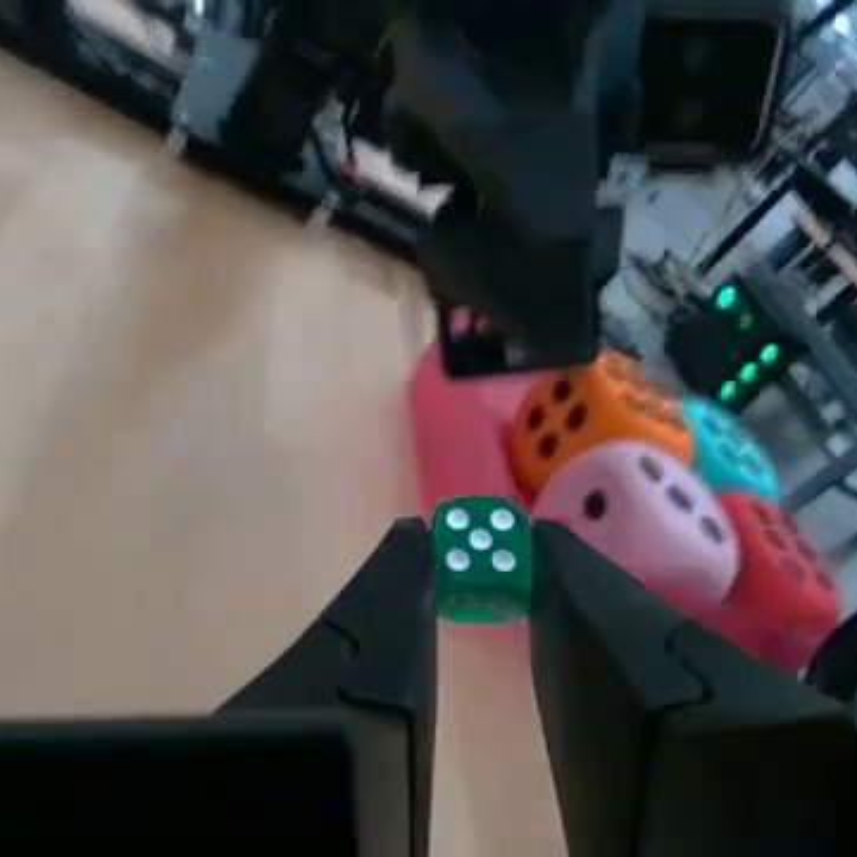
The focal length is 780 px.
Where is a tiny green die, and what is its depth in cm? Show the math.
Pixel: (482, 527)
Edge pixels: (482, 498), (482, 622)
Size in pixels = 622 − 498 = 124 px
True size ≈ 1.6 cm
Distance = focal length × true size / size in pixels = 780 × 1.6 / 124 = 10.1 cm
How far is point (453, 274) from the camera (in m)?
0.214
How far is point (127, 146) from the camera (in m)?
0.475
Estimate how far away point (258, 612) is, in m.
0.299
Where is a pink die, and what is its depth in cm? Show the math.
Pixel: (624, 496)
Edge pixels: (570, 465), (737, 570)
Size in pixels = √((737 − 570)² + (570 − 465)²) = 197 px
True size ≈ 9.7 cm
Distance = focal length × true size / size in pixels = 780 × 9.7 / 197 = 38.4 cm
